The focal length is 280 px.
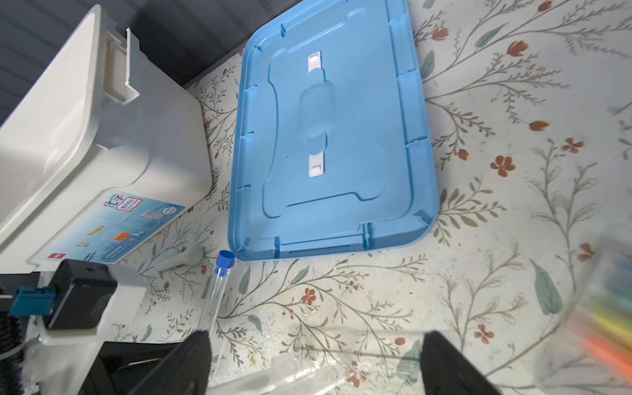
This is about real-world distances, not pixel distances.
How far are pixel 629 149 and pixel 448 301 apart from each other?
0.159 metres

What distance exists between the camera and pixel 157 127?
0.341 metres

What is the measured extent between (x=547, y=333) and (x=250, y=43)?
47.3cm

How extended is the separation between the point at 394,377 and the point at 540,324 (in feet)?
0.366

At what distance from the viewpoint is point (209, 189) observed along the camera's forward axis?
0.399 m

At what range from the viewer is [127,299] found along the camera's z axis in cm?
18.2

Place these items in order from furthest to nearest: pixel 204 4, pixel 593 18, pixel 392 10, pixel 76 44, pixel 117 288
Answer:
pixel 204 4
pixel 76 44
pixel 392 10
pixel 593 18
pixel 117 288

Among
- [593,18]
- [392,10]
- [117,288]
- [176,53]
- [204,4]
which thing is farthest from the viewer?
[176,53]

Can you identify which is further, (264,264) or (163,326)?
(163,326)

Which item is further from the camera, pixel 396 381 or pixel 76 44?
pixel 76 44

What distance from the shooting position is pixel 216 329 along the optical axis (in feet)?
1.096

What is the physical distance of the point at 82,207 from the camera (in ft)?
1.035

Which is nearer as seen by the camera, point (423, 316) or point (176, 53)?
point (423, 316)

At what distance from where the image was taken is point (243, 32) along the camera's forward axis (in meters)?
0.487

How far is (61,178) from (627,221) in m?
0.452

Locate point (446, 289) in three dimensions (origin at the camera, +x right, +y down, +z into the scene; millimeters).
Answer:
(106, 70, 225)

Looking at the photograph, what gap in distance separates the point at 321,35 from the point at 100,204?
33.9 cm

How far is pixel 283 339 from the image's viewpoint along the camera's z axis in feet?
0.942

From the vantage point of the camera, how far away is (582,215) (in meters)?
0.194

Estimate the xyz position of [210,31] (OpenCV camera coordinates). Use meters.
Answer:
(-0.185, -0.274, 0.477)

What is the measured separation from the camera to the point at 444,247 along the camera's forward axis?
0.233 metres

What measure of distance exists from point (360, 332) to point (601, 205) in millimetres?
201

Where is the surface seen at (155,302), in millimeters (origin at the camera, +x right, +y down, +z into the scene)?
(-232, 142, 402)
